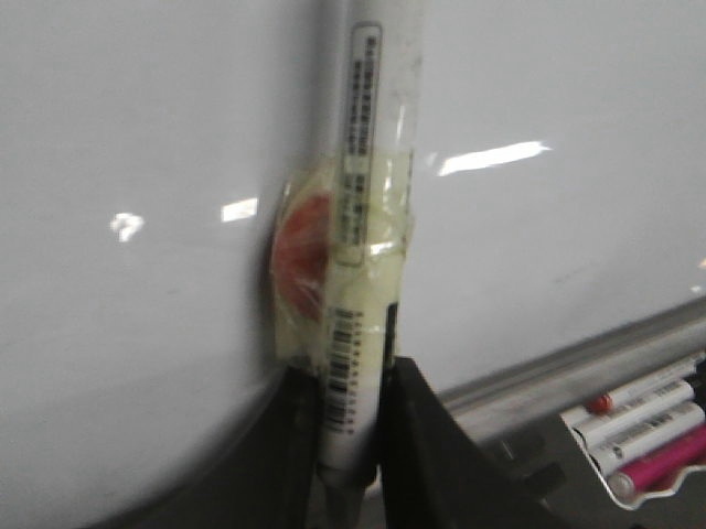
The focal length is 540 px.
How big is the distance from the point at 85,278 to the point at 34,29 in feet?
0.147

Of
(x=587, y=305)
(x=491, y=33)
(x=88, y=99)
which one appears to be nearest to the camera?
(x=88, y=99)

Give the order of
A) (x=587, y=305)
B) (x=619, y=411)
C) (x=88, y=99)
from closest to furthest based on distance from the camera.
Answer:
(x=88, y=99) → (x=587, y=305) → (x=619, y=411)

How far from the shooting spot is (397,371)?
4.13 inches

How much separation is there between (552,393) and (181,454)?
11.0cm

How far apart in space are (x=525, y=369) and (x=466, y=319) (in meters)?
0.030

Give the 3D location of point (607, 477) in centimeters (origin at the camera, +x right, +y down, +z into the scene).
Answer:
(14.6, 13.6, 31.7)

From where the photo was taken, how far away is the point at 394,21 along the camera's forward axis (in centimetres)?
9.6

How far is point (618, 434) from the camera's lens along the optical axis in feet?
1.101

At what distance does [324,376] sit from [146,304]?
40mm

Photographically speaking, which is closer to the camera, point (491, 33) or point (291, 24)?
point (291, 24)

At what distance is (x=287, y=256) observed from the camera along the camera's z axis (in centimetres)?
10.5

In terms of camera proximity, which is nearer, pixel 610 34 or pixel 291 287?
pixel 291 287

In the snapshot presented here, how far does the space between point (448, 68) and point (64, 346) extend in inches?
4.32

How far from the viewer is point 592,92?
0.166 m

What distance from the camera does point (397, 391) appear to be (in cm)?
9.7

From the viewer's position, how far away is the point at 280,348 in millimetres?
111

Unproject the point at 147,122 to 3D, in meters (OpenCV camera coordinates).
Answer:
(-0.040, -0.023, 0.107)

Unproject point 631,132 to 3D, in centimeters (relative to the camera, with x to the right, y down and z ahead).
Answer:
(8.9, -3.5, 17.6)

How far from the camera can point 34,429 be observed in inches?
4.12

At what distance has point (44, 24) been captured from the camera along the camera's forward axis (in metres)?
0.097

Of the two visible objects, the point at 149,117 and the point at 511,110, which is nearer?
the point at 149,117

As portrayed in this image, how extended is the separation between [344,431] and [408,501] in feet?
0.082
